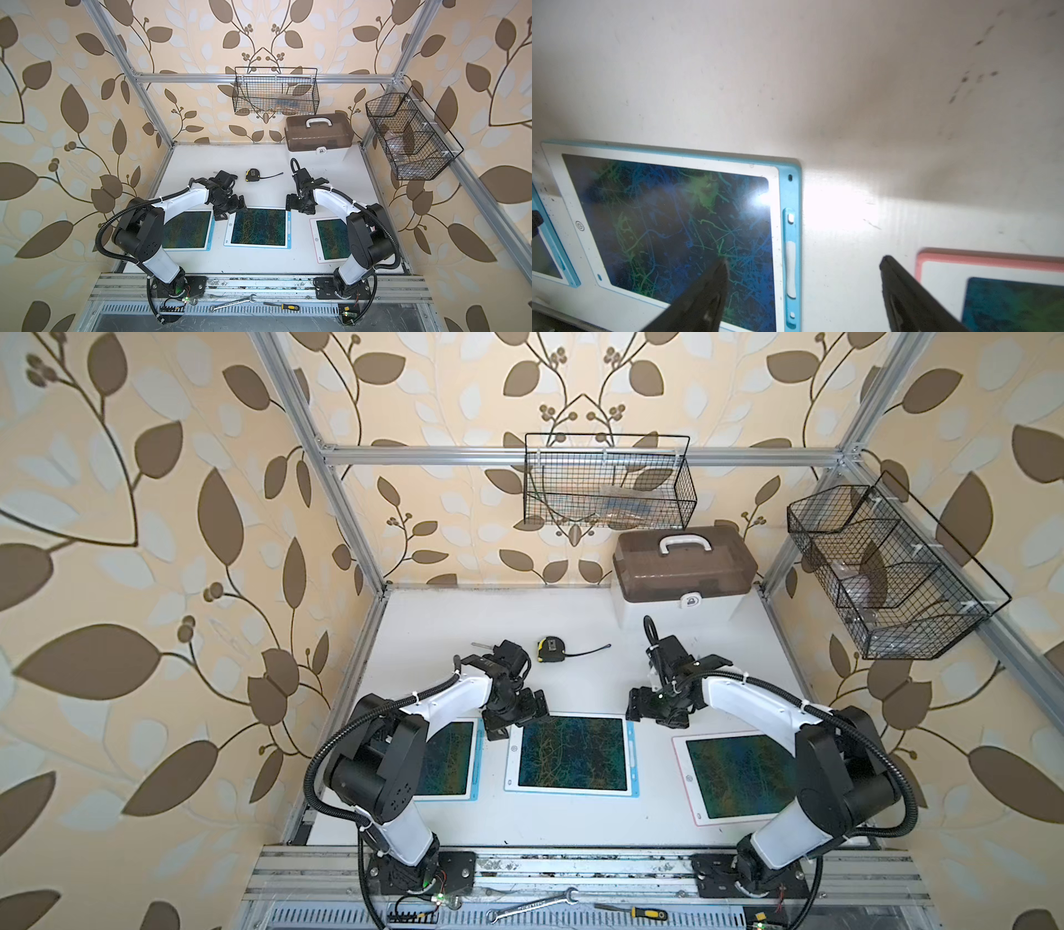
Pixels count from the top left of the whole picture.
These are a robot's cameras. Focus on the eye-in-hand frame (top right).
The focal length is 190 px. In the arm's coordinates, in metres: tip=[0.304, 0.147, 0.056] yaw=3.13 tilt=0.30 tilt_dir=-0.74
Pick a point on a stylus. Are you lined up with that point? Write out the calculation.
Stylus: at (791, 267)
Going straight down, the gripper lands at: (814, 219)
Gap right in the picture ≈ -0.018 m
Gap up in the picture ≈ -0.045 m
Picture right, in the arm's axes = (cos(yaw), sin(yaw)) = (cos(3.13), sin(3.13)) = (-1.000, 0.012)
Picture up, in the arm's axes = (-sin(yaw), cos(yaw)) = (-0.012, -1.000)
Move = gap right * picture right + gap up * picture up = -0.018 * (-1.000, 0.012) + (-0.045) * (-0.012, -1.000) = (0.019, 0.045) m
New position = tip + move = (0.304, 0.147) + (0.019, 0.045) = (0.323, 0.192) m
Length of the move = sqrt(0.019^2 + 0.045^2) = 0.049 m
Lined up (within 0.02 m)? 0.049 >= 0.02, so no
